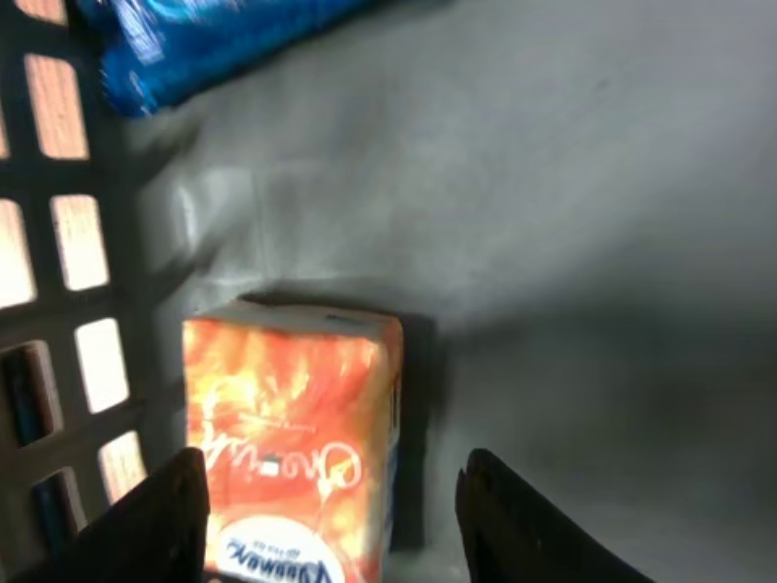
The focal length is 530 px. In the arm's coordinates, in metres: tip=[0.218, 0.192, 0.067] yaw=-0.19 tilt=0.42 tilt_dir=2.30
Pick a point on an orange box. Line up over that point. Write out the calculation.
Orange box: at (290, 366)
Where the gripper would land: (366, 416)
Gap right in the picture ~ -0.018 m
Gap up in the picture ~ 0.010 m
Picture right, in the arm's axes = (cos(yaw), sin(yaw)) = (cos(-0.19), sin(-0.19)) = (0.982, -0.189)
Picture up, in the arm's axes = (-sin(yaw), cos(yaw)) = (0.189, 0.982)
Move = gap right * picture right + gap up * picture up = -0.018 * (0.982, -0.189) + 0.010 * (0.189, 0.982) = (-0.016, 0.013) m
Target = tip + move = (0.218, 0.192) + (-0.016, 0.013) = (0.202, 0.205) m
Length of the move = sqrt((-0.016)**2 + 0.013**2) = 0.021 m
Lined up already (within 0.02 m)? 0.021 >= 0.02, so no
